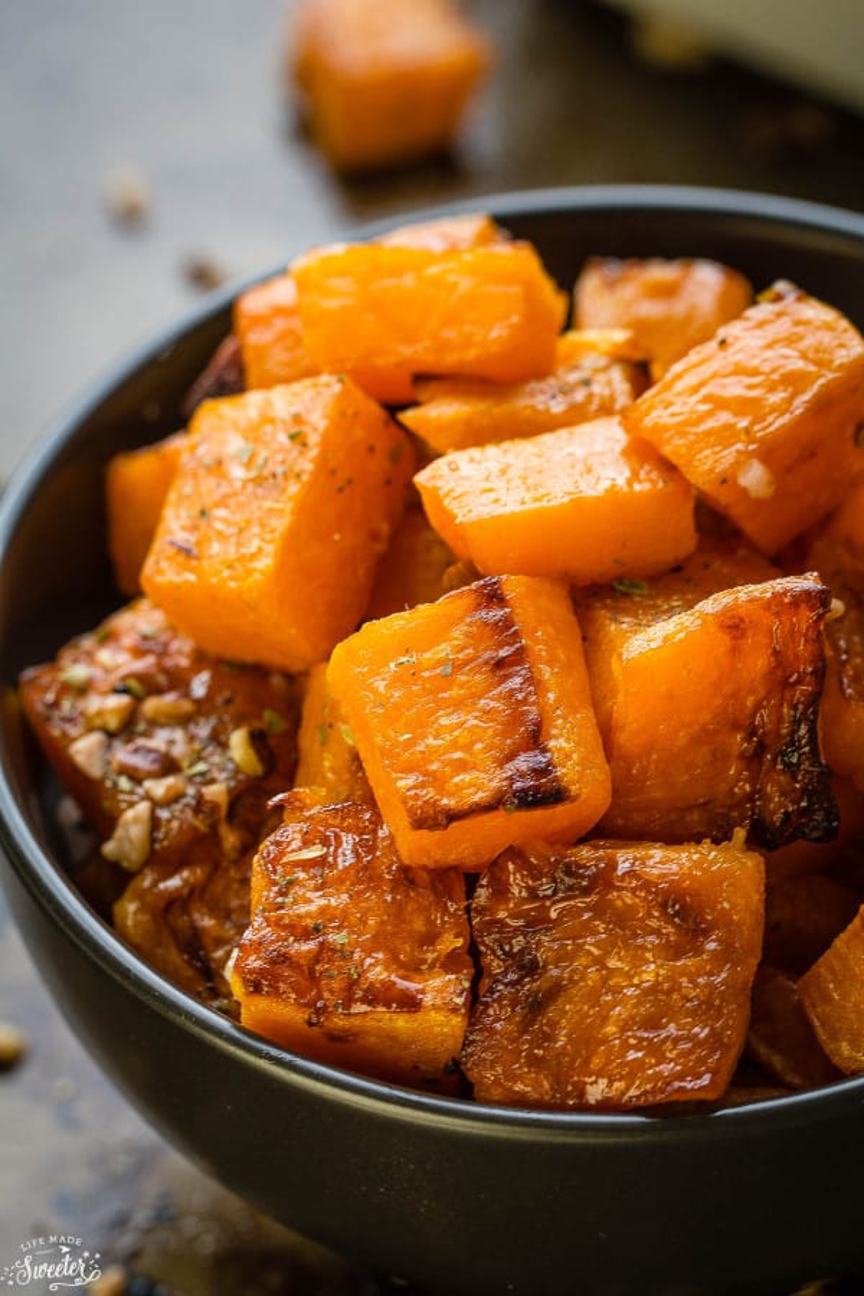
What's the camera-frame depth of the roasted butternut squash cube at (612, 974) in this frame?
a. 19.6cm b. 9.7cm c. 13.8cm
a
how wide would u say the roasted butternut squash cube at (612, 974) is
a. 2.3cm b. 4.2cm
a
